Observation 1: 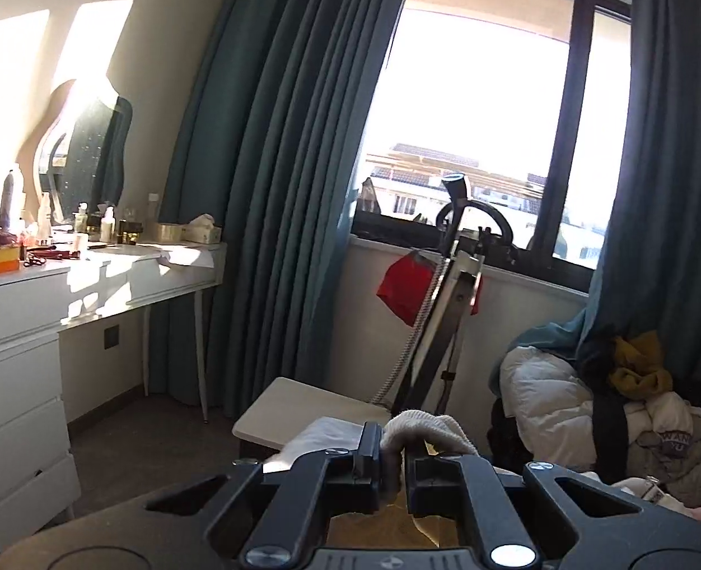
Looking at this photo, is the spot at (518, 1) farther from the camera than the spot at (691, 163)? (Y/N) Y
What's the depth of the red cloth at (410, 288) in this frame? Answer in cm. 137
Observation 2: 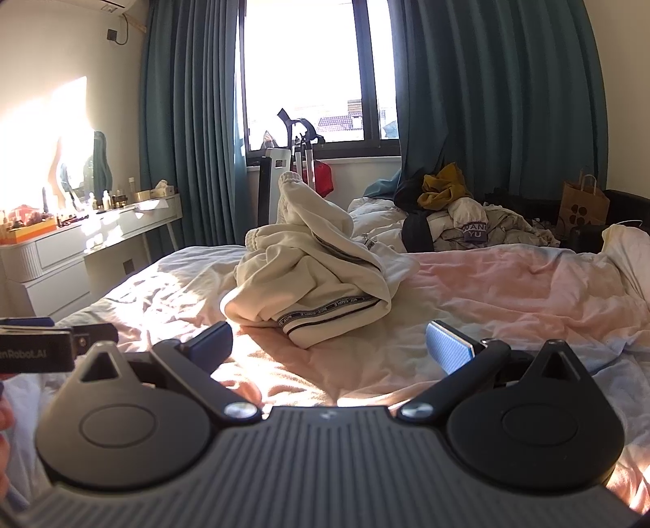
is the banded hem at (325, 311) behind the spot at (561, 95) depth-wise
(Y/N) N
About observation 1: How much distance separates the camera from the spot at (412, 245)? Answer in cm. 162
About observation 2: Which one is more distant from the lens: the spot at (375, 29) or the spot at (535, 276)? spot at (375, 29)
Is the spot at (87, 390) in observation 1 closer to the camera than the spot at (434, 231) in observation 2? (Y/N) N
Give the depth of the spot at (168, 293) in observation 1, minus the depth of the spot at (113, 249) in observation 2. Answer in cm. -32
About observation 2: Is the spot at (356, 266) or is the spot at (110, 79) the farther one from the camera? spot at (110, 79)
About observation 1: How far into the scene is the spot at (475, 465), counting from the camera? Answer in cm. 9
